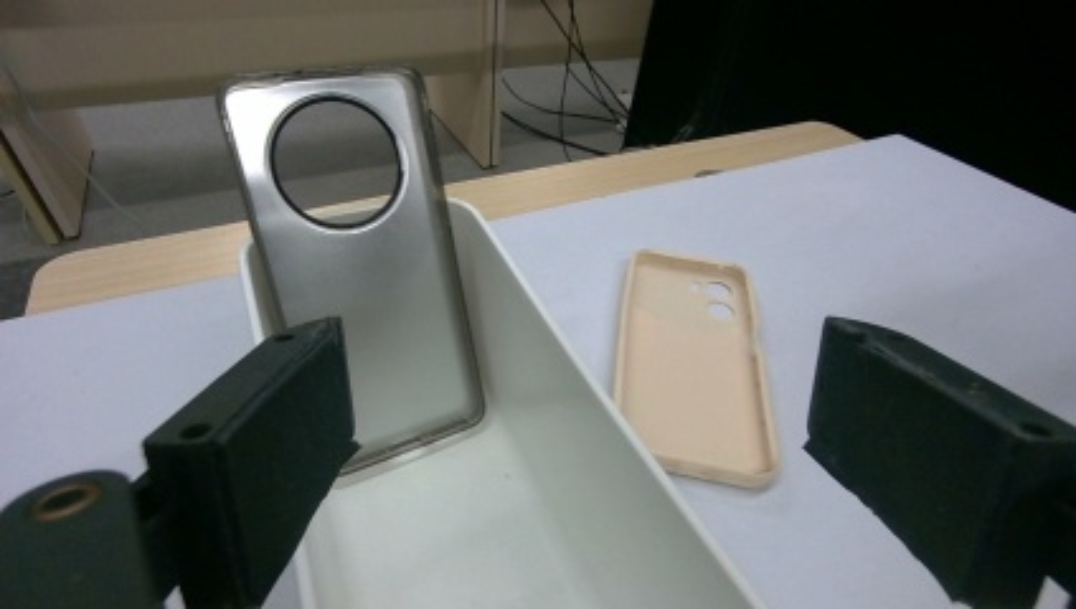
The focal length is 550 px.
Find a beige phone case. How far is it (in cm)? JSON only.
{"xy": [696, 366], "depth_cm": 31.3}
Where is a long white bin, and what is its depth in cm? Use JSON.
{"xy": [572, 440], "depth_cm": 19.6}
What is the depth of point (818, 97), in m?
1.265
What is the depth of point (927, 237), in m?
0.446
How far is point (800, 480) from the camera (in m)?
0.262
